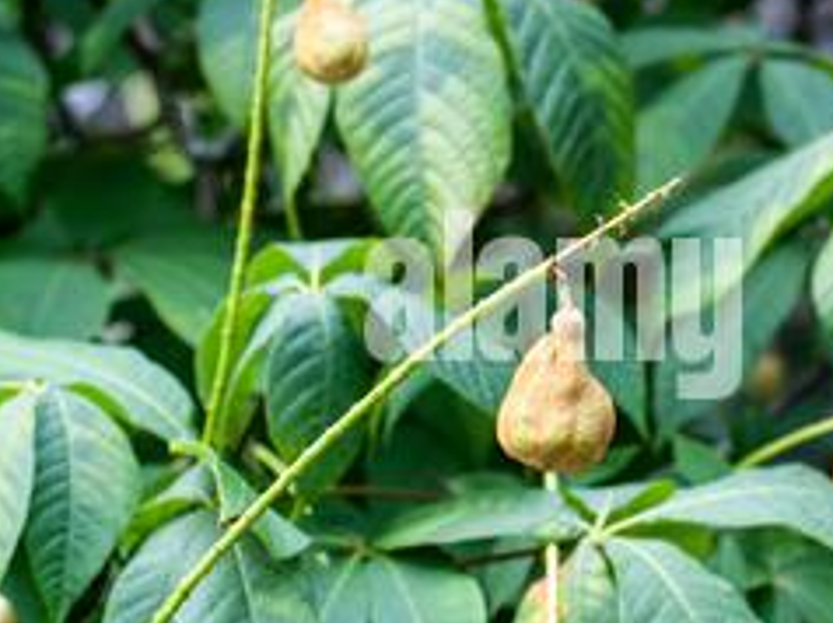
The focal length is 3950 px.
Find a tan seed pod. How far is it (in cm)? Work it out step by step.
Pixel: (558, 404)
Opposite edges: (554, 470), (561, 309)
Size in pixels = √((561 - 554)² + (470 - 309)²) = 161 px
Real size ≈ 4.4 cm
Distance from the camera = focal length × real size / size in pixels = 3950 × 4.4 / 161 = 108.0 cm
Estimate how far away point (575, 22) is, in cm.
131.2
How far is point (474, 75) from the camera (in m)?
1.269
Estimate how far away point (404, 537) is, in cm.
121.3
